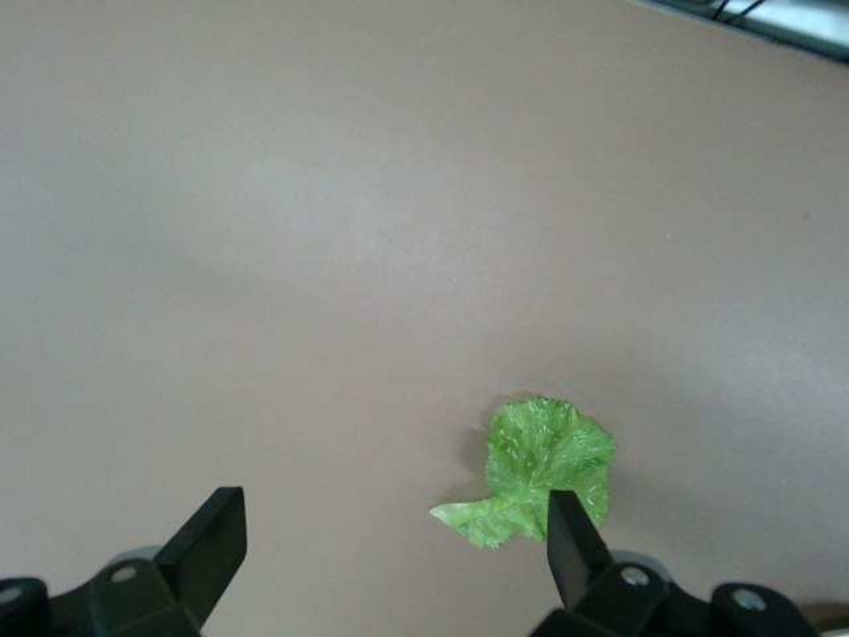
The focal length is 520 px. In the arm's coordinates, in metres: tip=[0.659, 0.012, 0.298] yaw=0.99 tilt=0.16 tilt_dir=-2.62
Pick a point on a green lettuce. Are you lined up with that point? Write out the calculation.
Green lettuce: pixel (547, 447)
Going straight down, the gripper lands at: (466, 387)
Gap right in the image ≈ 0.070 m
Gap up in the image ≈ -0.052 m
Image right, in the arm's axes = (cos(yaw), sin(yaw)) = (cos(0.99), sin(0.99)) = (0.549, 0.836)
Image up, in the arm's axes = (-sin(yaw), cos(yaw)) = (-0.836, 0.549)
Move = gap right × image right + gap up × image up = 0.070 × (0.549, 0.836) + (-0.052) × (-0.836, 0.549) = (0.082, 0.030) m
Target = tip + move = (0.659, 0.012) + (0.082, 0.030) = (0.741, 0.042) m
Length of the move = √(0.082² + 0.030²) = 0.087 m
Lined up (within 0.02 m)? 0.087 ≥ 0.02, so no
